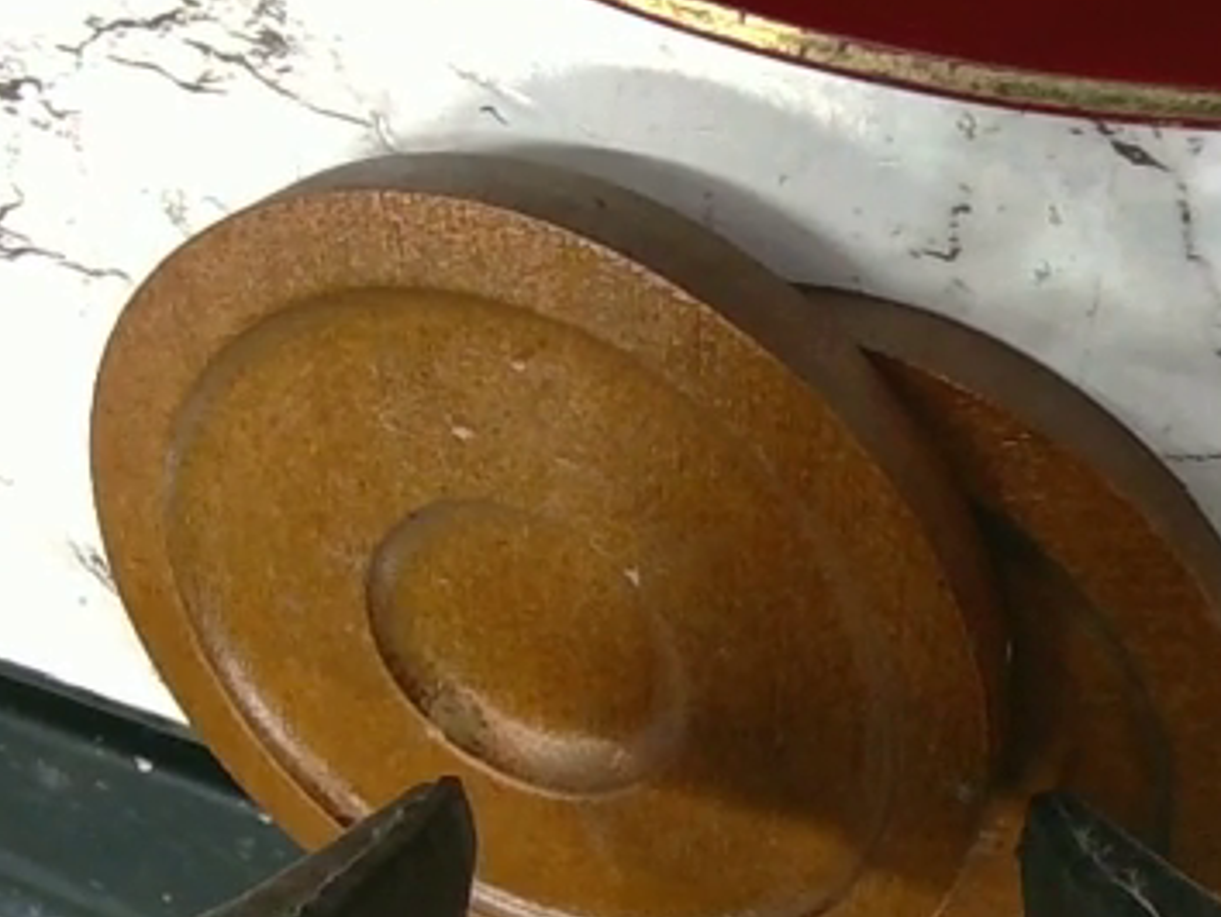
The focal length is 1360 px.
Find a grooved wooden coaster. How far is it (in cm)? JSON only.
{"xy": [494, 487], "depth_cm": 14.3}
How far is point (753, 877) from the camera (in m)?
0.16
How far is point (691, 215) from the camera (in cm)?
13.6
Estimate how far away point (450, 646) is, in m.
0.16
